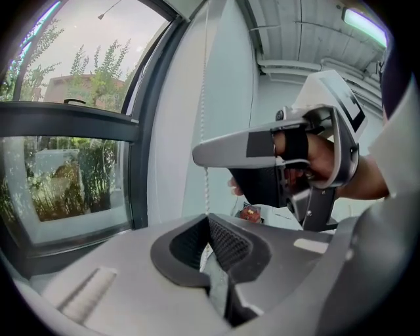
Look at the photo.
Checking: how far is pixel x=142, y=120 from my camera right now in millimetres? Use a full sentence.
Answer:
The distance from the camera to pixel x=142, y=120 is 339 mm.
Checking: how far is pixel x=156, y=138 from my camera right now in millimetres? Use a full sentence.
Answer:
The distance from the camera to pixel x=156, y=138 is 349 mm.
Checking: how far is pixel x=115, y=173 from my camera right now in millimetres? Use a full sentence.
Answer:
The distance from the camera to pixel x=115, y=173 is 411 mm.
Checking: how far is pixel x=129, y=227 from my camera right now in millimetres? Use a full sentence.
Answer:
The distance from the camera to pixel x=129, y=227 is 468 mm.
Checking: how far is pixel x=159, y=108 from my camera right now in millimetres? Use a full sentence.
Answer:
The distance from the camera to pixel x=159, y=108 is 338 mm.
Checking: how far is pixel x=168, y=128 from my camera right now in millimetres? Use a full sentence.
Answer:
The distance from the camera to pixel x=168, y=128 is 307 mm.
